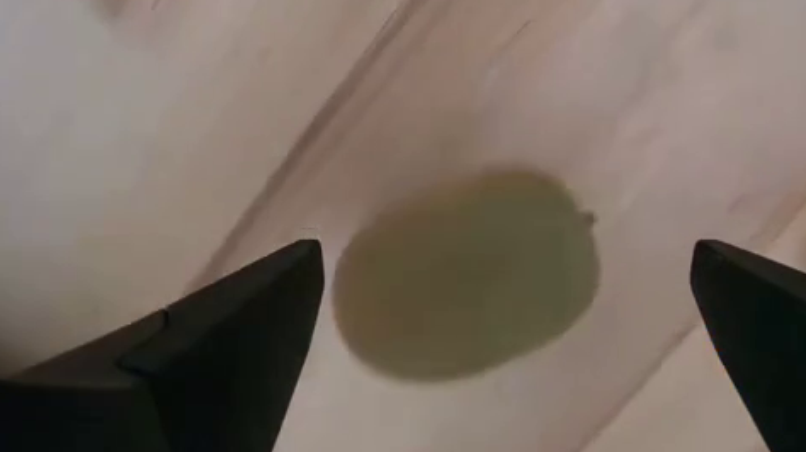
* **the smooth olive oval fruit est. width:** 0.063 m
* **the smooth olive oval fruit longest dimension:** 0.091 m
* **depth reading for the smooth olive oval fruit:** 0.178 m
